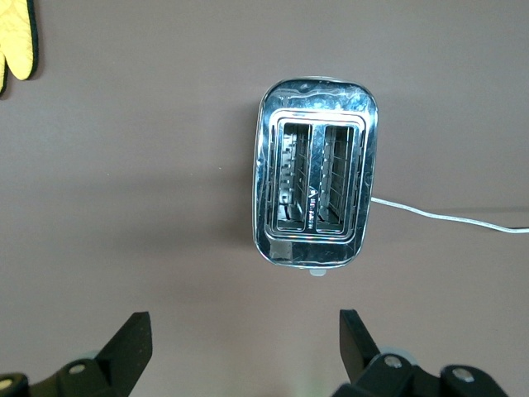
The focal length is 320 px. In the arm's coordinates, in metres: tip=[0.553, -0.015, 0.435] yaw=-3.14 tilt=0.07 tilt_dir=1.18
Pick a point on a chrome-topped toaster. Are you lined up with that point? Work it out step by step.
Chrome-topped toaster: pixel (314, 194)
Spot straight below the gripper: (261, 208)
Error right in the picture ≈ 0.069 m
Error up in the picture ≈ 0.019 m
Picture right, in the arm's axes = (cos(yaw), sin(yaw)) = (cos(-3.14), sin(-3.14)) = (-1.000, -0.002)
Picture up, in the arm's axes = (-sin(yaw), cos(yaw)) = (0.002, -1.000)
Move = error right · picture right + error up · picture up = 0.069 · (-1.000, -0.002) + 0.019 · (0.002, -1.000) = (-0.069, -0.019) m
New position = tip + move = (0.553, -0.015) + (-0.069, -0.019) = (0.484, -0.034) m
Length of the move = √((-0.069)² + (-0.019)²) = 0.072 m
Lined up (within 0.02 m)? 0.072 ≥ 0.02, so no
